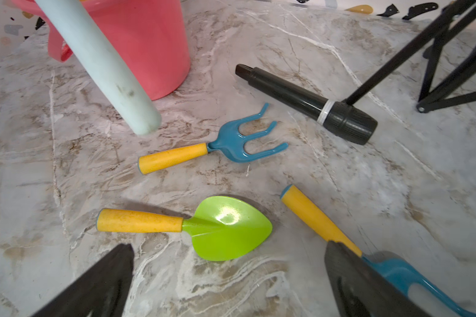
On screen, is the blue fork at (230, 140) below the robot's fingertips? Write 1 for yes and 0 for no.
0.
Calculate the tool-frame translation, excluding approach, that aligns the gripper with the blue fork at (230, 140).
To center the blue fork at (230, 140) on the tool axis, the gripper moves 4mm left and 59mm down.
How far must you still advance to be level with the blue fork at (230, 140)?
In the pointing direction, the distance still to close between the jaws and the blue fork at (230, 140) is 218mm.
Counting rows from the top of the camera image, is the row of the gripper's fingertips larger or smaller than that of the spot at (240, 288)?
The row number is smaller for the gripper's fingertips.
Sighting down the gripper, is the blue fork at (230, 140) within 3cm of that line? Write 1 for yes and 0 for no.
0
